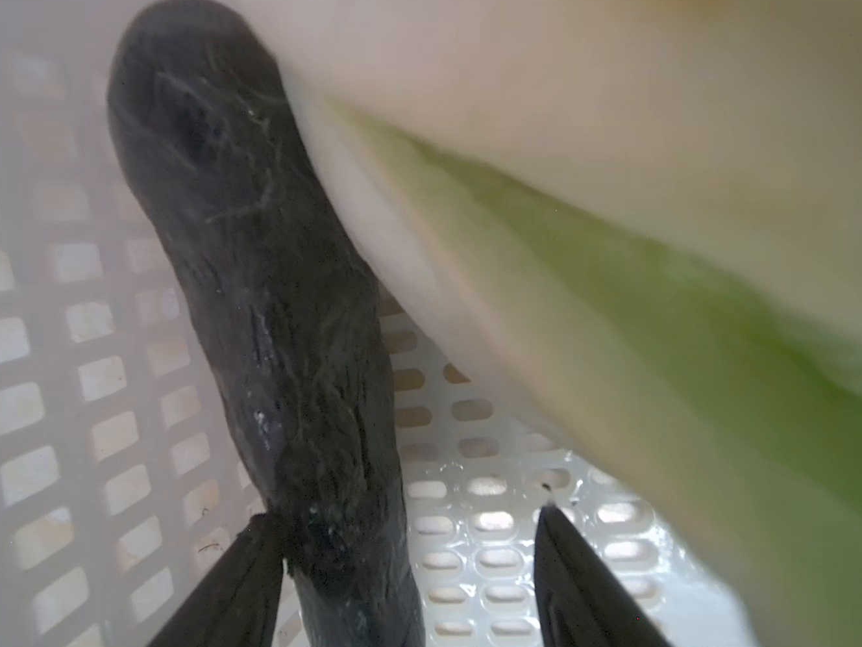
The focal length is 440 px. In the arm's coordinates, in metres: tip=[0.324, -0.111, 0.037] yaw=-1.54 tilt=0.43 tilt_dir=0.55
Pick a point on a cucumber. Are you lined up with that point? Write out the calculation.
Cucumber: pixel (259, 269)
Going straight down, the gripper lands at: (403, 527)
Gap right in the picture ≈ -0.020 m
Gap up in the picture ≈ 0.056 m
Picture right, in the arm's axes = (cos(yaw), sin(yaw)) = (cos(-1.54), sin(-1.54)) = (0.031, -1.000)
Picture up, in the arm's axes = (-sin(yaw), cos(yaw)) = (1.000, 0.031)
Move = gap right * picture right + gap up * picture up = -0.020 * (0.031, -1.000) + 0.056 * (1.000, 0.031) = (0.055, 0.022) m
Target = tip + move = (0.324, -0.111) + (0.055, 0.022) = (0.379, -0.089) m
Length of the move = sqrt(0.055^2 + 0.022^2) = 0.059 m
Lined up (within 0.02 m)? 0.059 >= 0.02, so no
